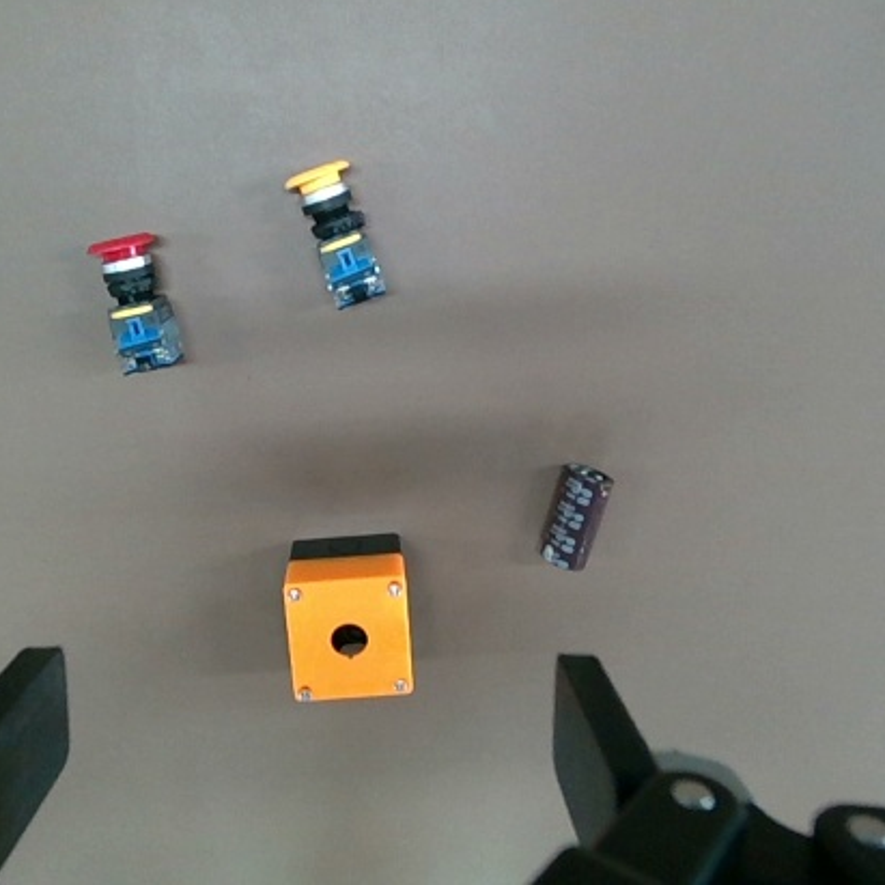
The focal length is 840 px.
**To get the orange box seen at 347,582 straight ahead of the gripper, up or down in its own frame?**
Down.

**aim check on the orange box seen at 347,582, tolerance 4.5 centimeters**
Nope.

